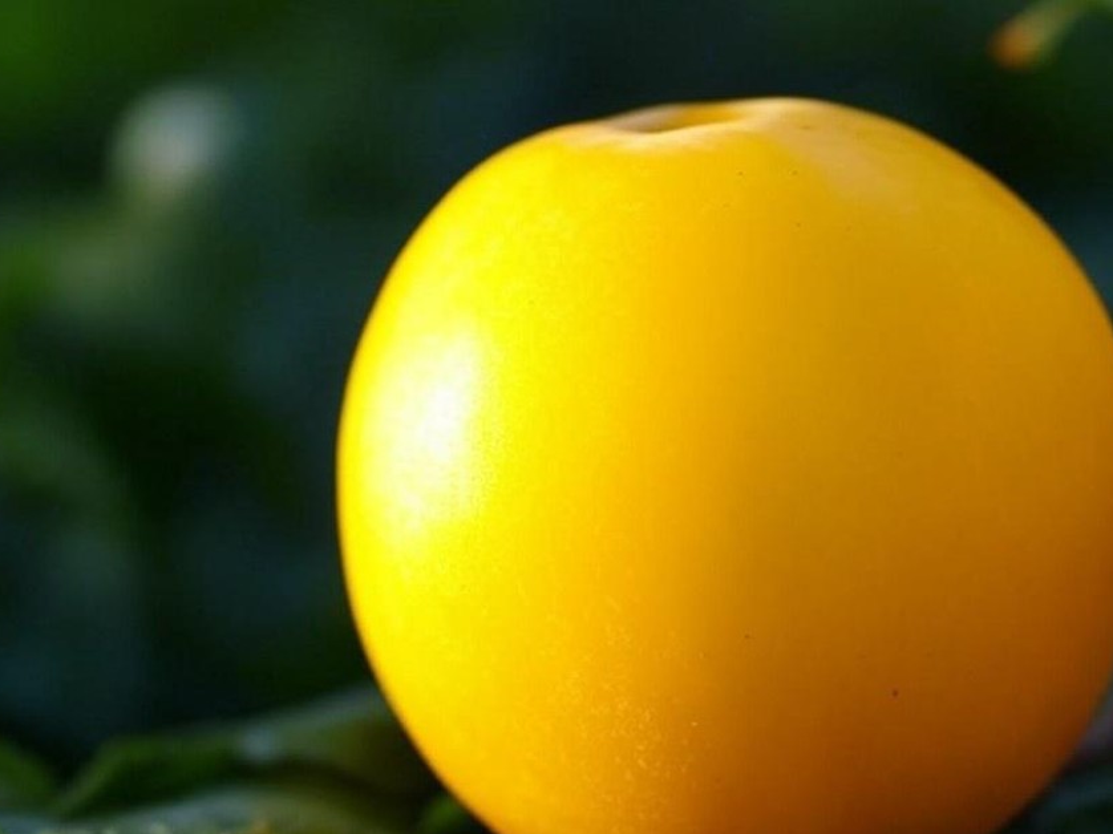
> Range to the ripe round fruit at (740, 500)?
It's 11.4 centimetres away.
> From the green leaf at (259, 750), how far is the ripe round fruit at (740, 500)?
My estimate is 3.7 centimetres.
